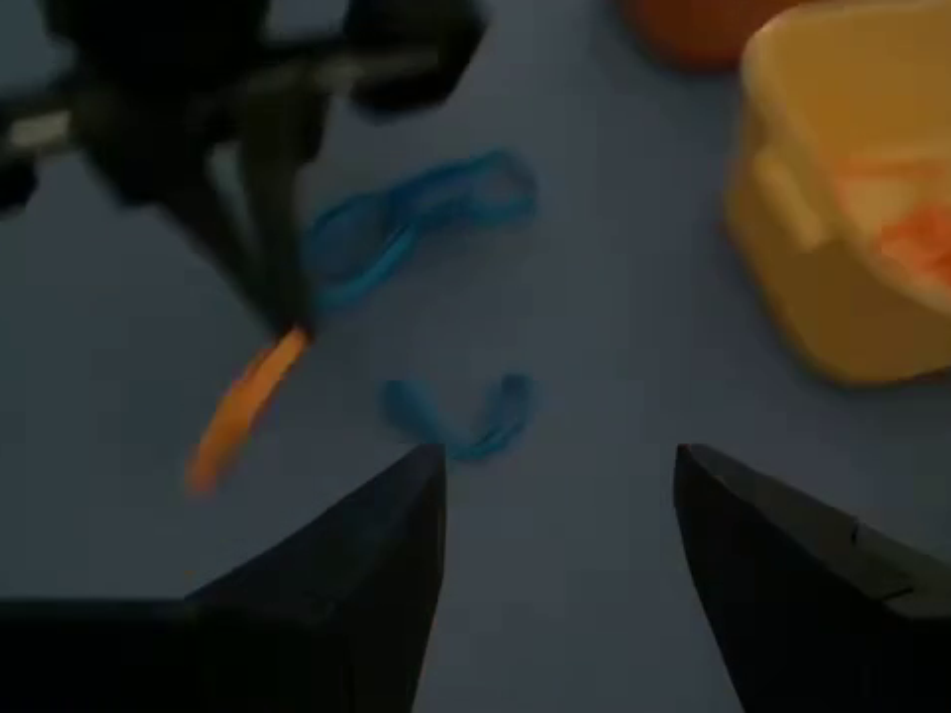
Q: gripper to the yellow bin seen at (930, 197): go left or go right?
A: right
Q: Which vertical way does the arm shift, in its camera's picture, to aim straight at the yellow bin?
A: up
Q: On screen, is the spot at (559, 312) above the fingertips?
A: yes
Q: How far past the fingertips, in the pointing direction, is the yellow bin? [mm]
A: approx. 217 mm
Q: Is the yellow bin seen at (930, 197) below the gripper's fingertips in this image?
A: no
